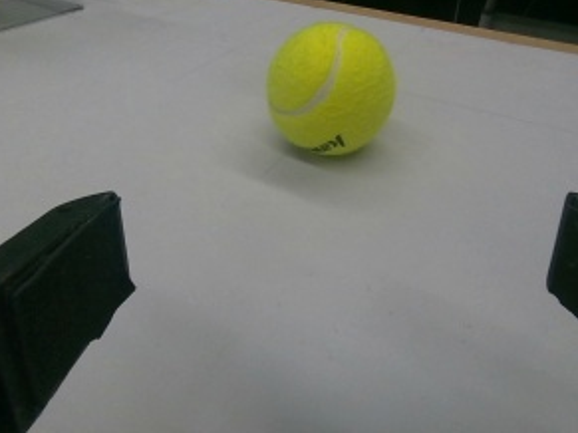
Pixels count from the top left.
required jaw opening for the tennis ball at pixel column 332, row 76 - 6.0 cm
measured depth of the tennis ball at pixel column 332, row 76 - 19.3 cm
